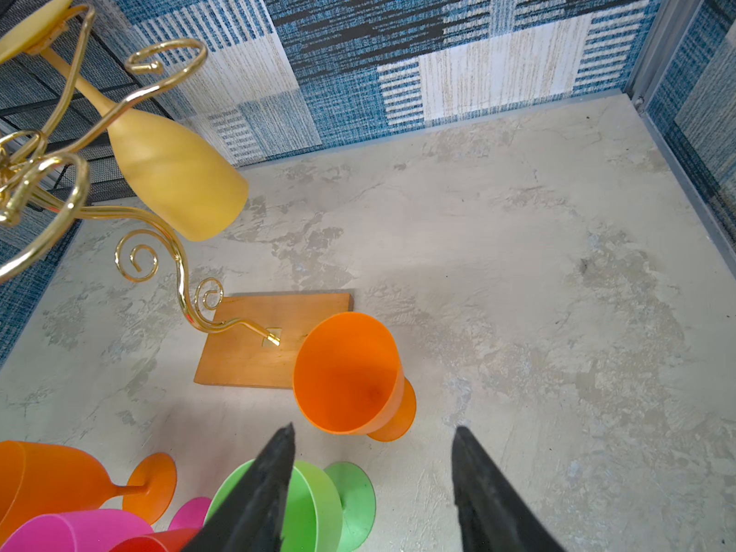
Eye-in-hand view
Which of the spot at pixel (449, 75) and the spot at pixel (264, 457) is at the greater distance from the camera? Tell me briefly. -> That would be the spot at pixel (449, 75).
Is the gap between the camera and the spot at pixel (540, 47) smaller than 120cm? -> Yes.
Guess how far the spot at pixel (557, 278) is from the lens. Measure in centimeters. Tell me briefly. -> It's about 38.9cm away.
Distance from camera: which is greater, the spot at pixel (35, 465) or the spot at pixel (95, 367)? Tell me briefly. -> That's the spot at pixel (95, 367).
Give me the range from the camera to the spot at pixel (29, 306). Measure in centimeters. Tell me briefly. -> Roughly 68.1cm from the viewpoint.
